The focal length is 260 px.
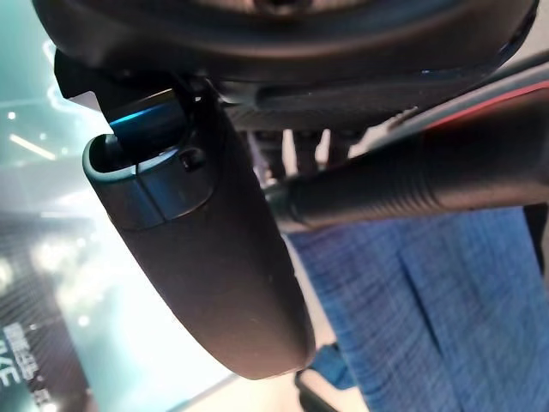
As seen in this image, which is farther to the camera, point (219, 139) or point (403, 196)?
point (403, 196)

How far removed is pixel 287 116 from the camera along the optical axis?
0.266 ft

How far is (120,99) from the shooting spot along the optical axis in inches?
2.08

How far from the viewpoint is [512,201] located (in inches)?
3.29

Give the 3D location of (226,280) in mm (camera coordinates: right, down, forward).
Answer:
(-12, 17, 65)

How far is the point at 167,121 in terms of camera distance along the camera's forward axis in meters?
0.05

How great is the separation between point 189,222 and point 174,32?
0.04 metres

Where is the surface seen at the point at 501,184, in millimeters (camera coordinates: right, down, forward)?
(70, -9, 80)

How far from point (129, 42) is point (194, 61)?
1.1cm

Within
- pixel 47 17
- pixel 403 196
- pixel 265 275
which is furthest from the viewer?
pixel 403 196

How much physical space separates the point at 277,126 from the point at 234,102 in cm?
2.8

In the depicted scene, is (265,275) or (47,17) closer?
(47,17)

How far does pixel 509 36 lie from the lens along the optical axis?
1.97 inches

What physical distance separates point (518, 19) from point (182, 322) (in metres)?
0.10

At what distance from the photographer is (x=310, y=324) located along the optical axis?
8.2cm

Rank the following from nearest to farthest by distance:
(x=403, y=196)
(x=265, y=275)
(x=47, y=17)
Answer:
(x=47, y=17) < (x=265, y=275) < (x=403, y=196)

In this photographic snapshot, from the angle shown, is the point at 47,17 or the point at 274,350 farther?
the point at 274,350

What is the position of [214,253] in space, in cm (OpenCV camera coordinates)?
(-1.4, 1.0, 6.2)

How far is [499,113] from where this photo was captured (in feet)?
0.24

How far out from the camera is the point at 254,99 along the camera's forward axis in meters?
0.06

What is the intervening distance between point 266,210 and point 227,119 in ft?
0.08

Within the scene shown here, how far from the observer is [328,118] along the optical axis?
0.08 metres

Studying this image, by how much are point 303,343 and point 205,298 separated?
3.4 centimetres
